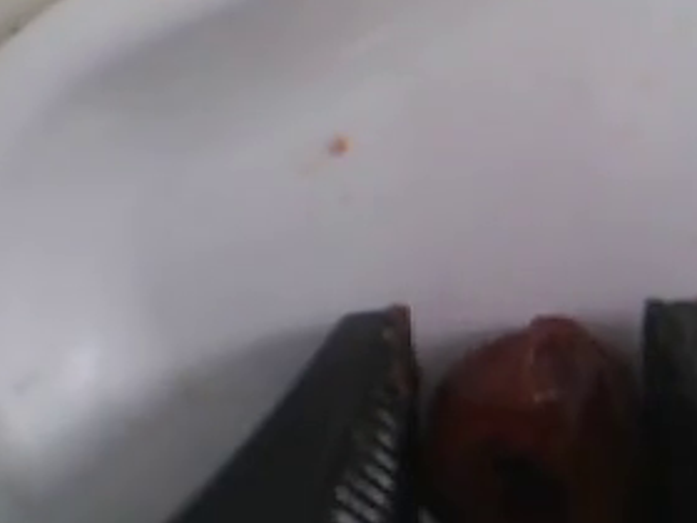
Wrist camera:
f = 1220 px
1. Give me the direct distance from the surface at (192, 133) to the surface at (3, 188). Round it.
2 centimeters
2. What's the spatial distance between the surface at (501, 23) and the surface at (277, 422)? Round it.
5 centimeters
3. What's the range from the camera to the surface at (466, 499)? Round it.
11 centimeters
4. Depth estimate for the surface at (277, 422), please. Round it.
10 centimeters
